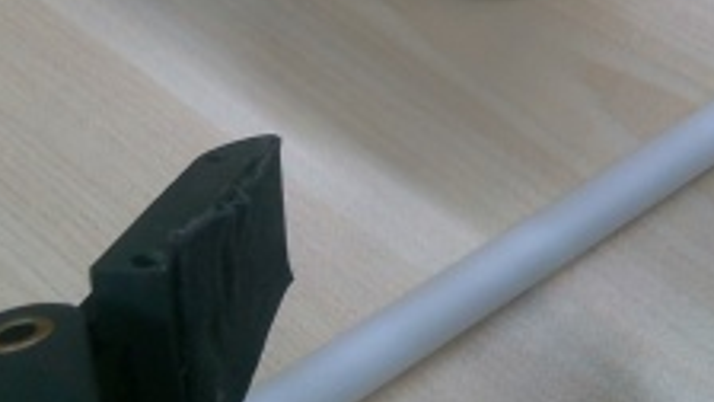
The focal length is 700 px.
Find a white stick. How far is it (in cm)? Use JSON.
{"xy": [415, 327], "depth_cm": 14.0}
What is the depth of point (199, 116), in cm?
16.5
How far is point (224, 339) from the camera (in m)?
0.077
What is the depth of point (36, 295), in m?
0.143
